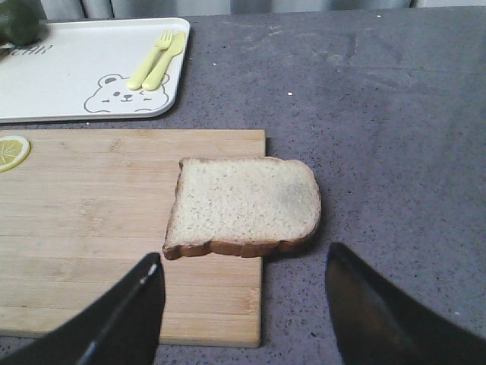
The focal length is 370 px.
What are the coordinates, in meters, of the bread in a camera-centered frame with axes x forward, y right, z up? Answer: (0.341, 0.006, -0.030)
